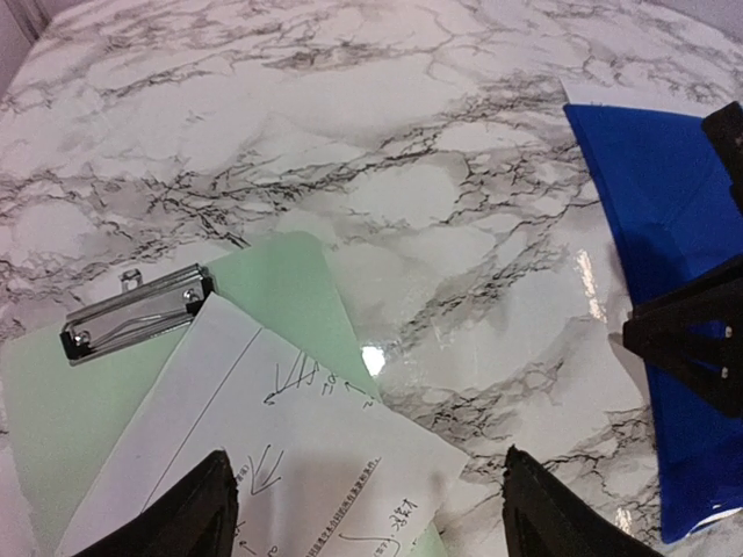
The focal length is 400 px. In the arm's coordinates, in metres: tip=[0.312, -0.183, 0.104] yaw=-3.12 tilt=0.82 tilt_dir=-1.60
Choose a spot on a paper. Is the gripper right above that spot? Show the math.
Paper: at (341, 476)
Where the gripper would land: (360, 455)
Gap right in the image ≈ -0.008 m
Gap up in the image ≈ -0.011 m
Image right, in the arm's axes = (cos(yaw), sin(yaw)) = (cos(-3.12), sin(-3.12)) = (-1.000, -0.022)
Image up, in the arm's axes = (-sin(yaw), cos(yaw)) = (0.022, -1.000)
Move = gap right × image right + gap up × image up = -0.008 × (-1.000, -0.022) + (-0.011) × (0.022, -1.000) = (0.008, 0.011) m
Goal = tip + move = (0.312, -0.183) + (0.008, 0.011) = (0.320, -0.172) m
Distance to move = √(0.008² + 0.011²) = 0.014 m
Lined up (within 0.02 m)? 0.014 < 0.02, so yes
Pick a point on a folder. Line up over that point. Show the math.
Folder: at (71, 406)
Where the gripper would land: (360, 455)
Gap right in the image ≈ -0.162 m
Gap up in the image ≈ 0.007 m
Image right, in the arm's axes = (cos(yaw), sin(yaw)) = (cos(-3.12), sin(-3.12)) = (-1.000, -0.022)
Image up, in the arm's axes = (-sin(yaw), cos(yaw)) = (0.022, -1.000)
Move = gap right × image right + gap up × image up = -0.162 × (-1.000, -0.022) + 0.007 × (0.022, -1.000) = (0.162, -0.003) m
Goal = tip + move = (0.312, -0.183) + (0.162, -0.003) = (0.474, -0.186) m
Distance to move = √(0.162² + (-0.003)²) = 0.162 m
Already lined up (within 0.02 m)? 0.162 ≥ 0.02, so no
